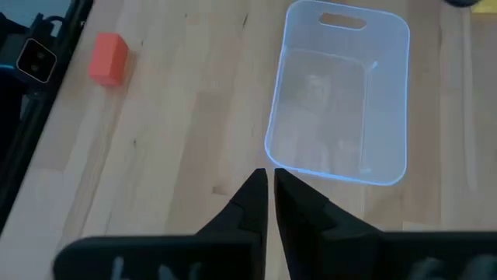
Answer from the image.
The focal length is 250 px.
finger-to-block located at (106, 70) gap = 0.306 m
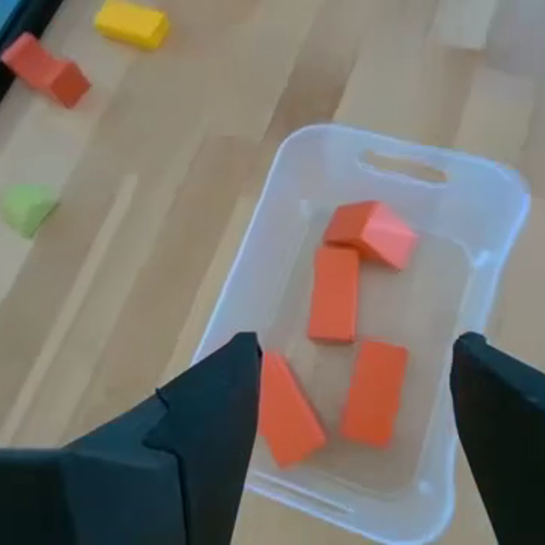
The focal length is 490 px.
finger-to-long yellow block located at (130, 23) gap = 0.429 m
